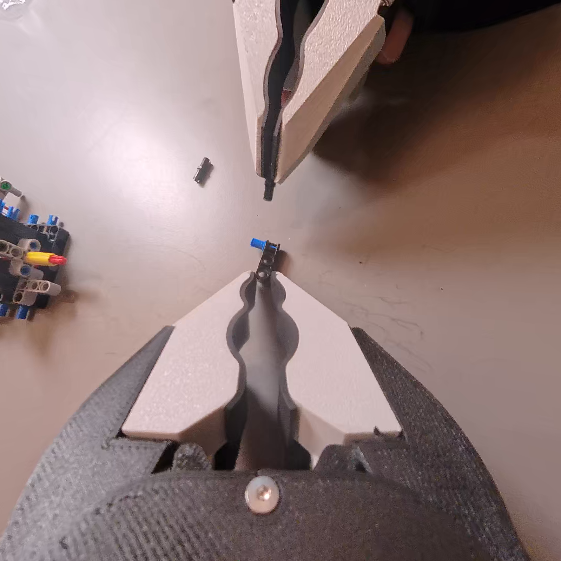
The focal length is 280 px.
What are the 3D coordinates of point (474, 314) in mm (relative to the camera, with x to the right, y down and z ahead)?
(90, 17, 137)

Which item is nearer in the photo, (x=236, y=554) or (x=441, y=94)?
(x=236, y=554)

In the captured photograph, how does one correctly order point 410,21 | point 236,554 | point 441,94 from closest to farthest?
point 236,554
point 410,21
point 441,94

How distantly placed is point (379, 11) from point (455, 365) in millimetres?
140

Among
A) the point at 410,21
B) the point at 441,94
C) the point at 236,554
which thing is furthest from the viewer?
the point at 441,94

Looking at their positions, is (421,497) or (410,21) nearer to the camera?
(421,497)

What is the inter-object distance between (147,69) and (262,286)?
0.663 feet

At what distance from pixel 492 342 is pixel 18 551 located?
16.6 centimetres

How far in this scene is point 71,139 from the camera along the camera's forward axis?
8.54 inches

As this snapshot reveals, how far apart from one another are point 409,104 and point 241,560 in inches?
8.50

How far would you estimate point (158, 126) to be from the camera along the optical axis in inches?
8.14

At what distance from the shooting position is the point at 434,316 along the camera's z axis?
13.9 centimetres

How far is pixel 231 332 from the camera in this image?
0.09 meters

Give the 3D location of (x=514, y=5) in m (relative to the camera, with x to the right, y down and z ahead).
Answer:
(0.131, -0.153, 0.180)

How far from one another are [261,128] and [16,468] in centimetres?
22.2

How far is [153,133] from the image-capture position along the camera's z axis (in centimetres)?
20.5

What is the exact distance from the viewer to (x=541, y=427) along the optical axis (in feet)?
0.39

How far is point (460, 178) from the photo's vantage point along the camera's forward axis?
15.9cm

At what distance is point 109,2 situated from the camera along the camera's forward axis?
26.1 cm

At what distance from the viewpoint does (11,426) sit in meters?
0.15

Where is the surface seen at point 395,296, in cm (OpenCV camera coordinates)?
(5.7, 0.9, 14.5)

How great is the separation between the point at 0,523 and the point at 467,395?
248 millimetres

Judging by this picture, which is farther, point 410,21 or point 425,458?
point 410,21
